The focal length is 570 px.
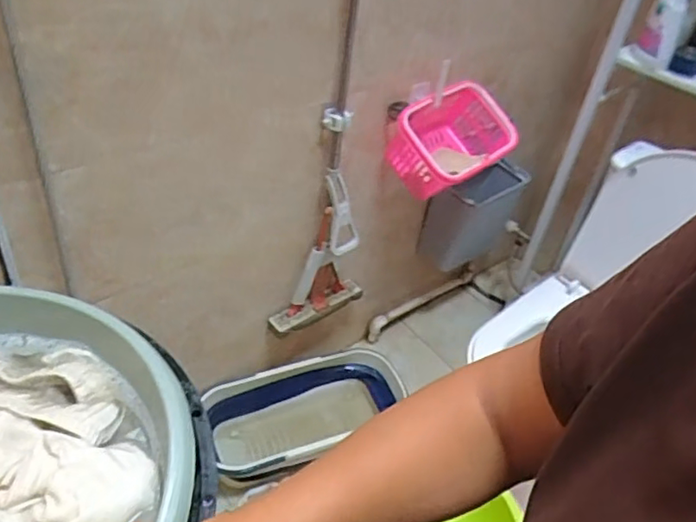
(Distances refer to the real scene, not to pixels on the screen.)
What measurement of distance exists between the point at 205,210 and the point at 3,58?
0.455 meters

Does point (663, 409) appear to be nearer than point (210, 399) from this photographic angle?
Yes

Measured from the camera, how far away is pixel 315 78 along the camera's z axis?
3.592 ft

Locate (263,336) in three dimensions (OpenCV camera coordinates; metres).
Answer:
(-0.214, 0.187, 1.454)

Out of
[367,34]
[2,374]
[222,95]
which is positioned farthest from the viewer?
[367,34]

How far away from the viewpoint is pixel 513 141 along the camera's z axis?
126.9 cm

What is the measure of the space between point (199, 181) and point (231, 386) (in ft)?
2.096

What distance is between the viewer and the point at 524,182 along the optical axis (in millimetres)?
1569

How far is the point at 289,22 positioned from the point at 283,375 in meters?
0.921

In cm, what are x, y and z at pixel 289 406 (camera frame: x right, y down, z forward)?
(-15.9, 39.3, 157.5)

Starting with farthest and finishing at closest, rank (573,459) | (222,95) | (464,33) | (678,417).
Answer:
(464,33) → (222,95) → (573,459) → (678,417)

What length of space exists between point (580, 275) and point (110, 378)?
48.30 inches

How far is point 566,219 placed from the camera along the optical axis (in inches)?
75.39

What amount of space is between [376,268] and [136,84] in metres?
0.914

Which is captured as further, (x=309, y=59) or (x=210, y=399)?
(x=210, y=399)

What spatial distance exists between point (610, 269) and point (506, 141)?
45.6cm

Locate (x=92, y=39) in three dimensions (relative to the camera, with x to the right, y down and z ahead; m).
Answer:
(-0.361, -0.314, 0.775)

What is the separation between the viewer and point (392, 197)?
1.442 m

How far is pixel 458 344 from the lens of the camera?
1.908 m

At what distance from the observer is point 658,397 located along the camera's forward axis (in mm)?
266

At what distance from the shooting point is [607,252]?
143.3 cm

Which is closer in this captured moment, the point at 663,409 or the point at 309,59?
the point at 663,409

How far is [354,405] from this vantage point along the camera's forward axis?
65.70 inches
